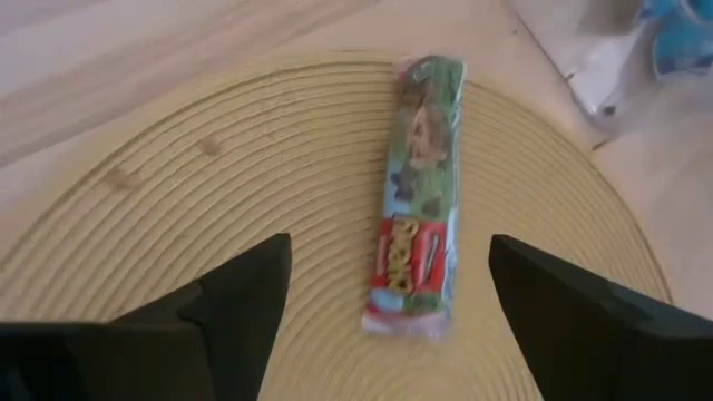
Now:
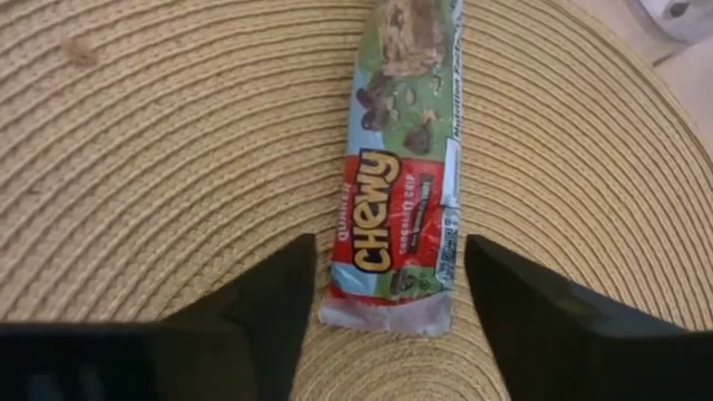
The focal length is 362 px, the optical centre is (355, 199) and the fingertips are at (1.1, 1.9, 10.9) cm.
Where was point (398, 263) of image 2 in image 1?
[418, 288]
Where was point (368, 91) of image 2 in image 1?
[399, 175]
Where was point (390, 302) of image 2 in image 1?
[411, 315]
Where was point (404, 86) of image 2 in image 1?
[423, 174]
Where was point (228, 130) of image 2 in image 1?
[303, 196]
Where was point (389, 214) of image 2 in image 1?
[412, 257]
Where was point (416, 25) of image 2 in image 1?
[430, 134]
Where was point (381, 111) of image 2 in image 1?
[407, 189]
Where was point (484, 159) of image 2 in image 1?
[474, 219]
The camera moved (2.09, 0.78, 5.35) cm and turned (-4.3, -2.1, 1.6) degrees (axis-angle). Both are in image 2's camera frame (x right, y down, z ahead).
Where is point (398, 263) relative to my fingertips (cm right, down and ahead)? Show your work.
Match in image 1: (418, 288)
Lens distortion: small
Without the rotation = (418, 288) rotated by (4.3, 2.1, -1.6) degrees = (433, 258)
Shift in x = 433 - 398 = 35 px
Pixels from centre = 433 - 355 = 78 px
Depth = (focal length · move right - pixels from centre · move ahead) / shift = (362 · 2.09 - 78 · 5.35) / 35 = (756.58 - 417.3) / 35 = 339.28 / 35 = 9.7 cm
Right of the camera = (x - centre x) · depth / focal length = (398 - 355) · 9.7 / 362 = 1.2 cm
Down from the camera = (y - centre y) · depth / focal length = (263 - 199) · 9.7 / 362 = 1.7 cm
From the fingertips = (right, down, depth) - fingertips = (1.2, 1.7, 9.7) - (1.1, 1.9, 10.9) = (0.1, -0.2, -1.2) cm
Would the fingertips close on that exact spot? yes
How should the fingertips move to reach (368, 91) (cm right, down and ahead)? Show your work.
Match in image 1: (399, 175)
Lens distortion: small
Without the rotation = (399, 175) rotated by (4.3, 2.1, -1.6) degrees = (412, 146)
Shift in y = 146 - 91 = 55 px
Pixels from centre = 146 - 199 = -53 px
Depth = (focal length · move down - pixels from centre · move ahead) / shift = (362 · 0.78 - (-53) · 5.35) / 55 = (282.36 - (-283.55)) / 55 = 565.91 / 55 = 10.3 cm
Right of the camera = (x - centre x) · depth / focal length = (368 - 355) · 10.3 / 362 = 0.4 cm
Down from the camera = (y - centre y) · depth / focal length = (91 - 199) · 10.3 / 362 = -3.1 cm
From the fingertips = (right, down, depth) - fingertips = (0.4, -3.1, 10.3) - (1.1, 1.9, 10.9) = (-0.7, -5.0, -0.6) cm
Would the fingertips close on that exact spot? no
